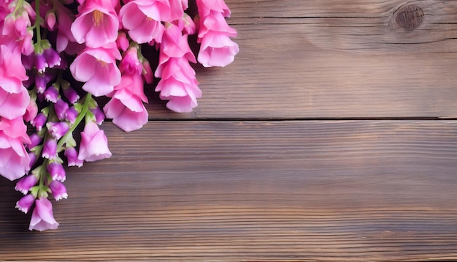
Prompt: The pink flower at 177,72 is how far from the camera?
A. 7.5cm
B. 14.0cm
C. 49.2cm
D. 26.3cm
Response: C

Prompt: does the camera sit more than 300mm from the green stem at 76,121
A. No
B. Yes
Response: B

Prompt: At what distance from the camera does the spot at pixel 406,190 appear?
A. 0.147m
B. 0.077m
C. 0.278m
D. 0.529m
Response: D

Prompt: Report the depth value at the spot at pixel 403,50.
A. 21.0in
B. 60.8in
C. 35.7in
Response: A

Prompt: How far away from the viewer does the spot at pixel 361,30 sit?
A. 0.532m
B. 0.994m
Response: A

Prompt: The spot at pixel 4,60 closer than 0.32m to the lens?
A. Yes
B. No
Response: B

